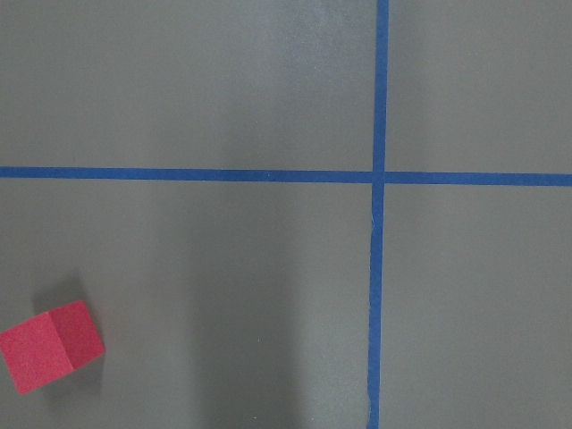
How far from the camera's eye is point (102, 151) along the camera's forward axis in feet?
1.203

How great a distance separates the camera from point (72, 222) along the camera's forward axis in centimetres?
36.8

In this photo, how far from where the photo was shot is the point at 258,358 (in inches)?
13.98

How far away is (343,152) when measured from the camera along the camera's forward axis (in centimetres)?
35.1

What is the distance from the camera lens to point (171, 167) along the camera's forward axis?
1.187 ft

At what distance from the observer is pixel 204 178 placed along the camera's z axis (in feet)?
1.180

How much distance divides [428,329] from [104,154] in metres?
0.319

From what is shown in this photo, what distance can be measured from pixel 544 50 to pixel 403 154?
0.143 meters

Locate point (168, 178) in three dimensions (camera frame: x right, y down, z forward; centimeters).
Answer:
(-10.3, -3.1, 36.2)

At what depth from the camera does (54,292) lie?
36.9 centimetres

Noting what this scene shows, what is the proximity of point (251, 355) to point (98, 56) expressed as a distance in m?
0.297

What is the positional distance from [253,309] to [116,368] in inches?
5.25

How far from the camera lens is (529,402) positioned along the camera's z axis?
33.9 centimetres

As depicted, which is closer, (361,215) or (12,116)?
(361,215)

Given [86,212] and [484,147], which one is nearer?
[484,147]

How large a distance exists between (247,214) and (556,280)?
262 millimetres

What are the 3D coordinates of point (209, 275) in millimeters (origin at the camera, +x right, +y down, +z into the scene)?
(-67, 55, 359)

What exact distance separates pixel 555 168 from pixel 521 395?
0.189 metres

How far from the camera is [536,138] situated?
339 mm

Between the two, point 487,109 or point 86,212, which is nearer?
point 487,109

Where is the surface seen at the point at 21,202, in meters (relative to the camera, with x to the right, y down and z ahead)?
(-0.240, -0.010, 0.372)
